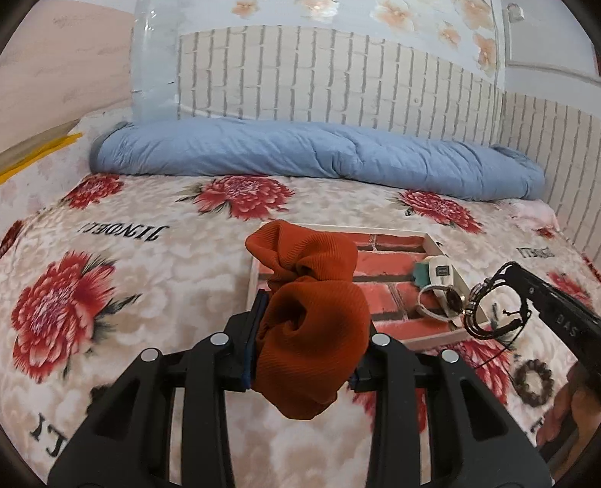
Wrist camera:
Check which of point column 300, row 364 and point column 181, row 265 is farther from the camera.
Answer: point column 181, row 265
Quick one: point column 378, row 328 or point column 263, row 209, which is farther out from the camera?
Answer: point column 263, row 209
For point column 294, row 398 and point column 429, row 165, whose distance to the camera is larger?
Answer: point column 429, row 165
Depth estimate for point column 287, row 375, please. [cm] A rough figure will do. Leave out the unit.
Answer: 7
